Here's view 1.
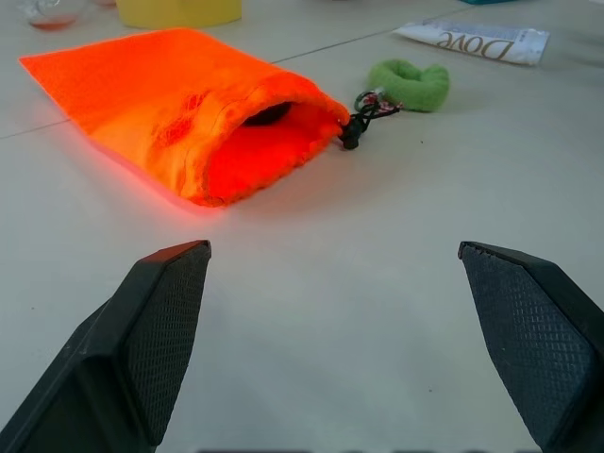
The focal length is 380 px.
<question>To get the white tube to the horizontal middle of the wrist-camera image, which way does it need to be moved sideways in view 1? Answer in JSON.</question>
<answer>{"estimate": "left"}</answer>
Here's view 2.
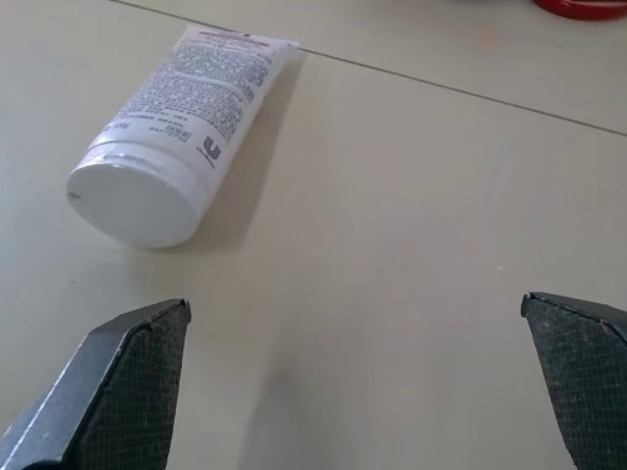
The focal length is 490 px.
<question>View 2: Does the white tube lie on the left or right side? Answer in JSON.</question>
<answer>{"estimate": "left"}</answer>
